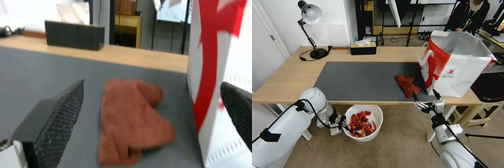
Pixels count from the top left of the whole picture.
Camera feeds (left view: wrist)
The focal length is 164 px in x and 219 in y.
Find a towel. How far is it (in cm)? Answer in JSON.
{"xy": [131, 121], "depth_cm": 21.7}
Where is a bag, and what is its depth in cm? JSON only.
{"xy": [244, 47], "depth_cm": 17.5}
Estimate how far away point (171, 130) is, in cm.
24.7
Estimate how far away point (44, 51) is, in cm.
61.7
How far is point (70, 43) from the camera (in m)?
0.694
